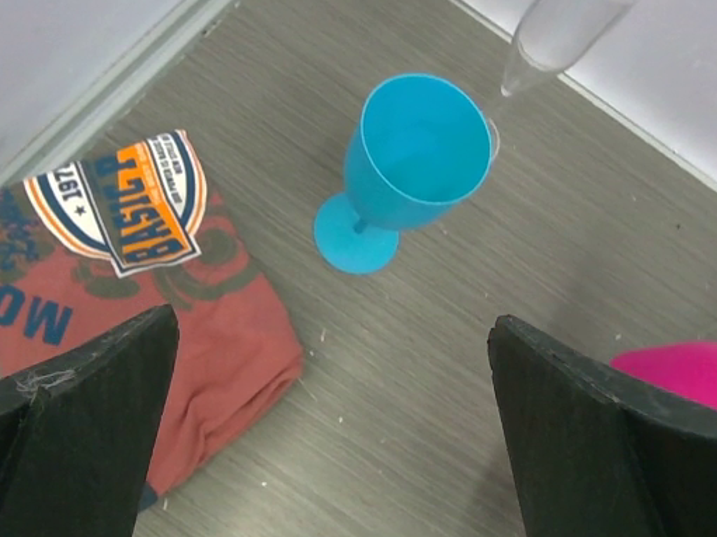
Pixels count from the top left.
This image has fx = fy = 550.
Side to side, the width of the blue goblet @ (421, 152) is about 7.4 cm.
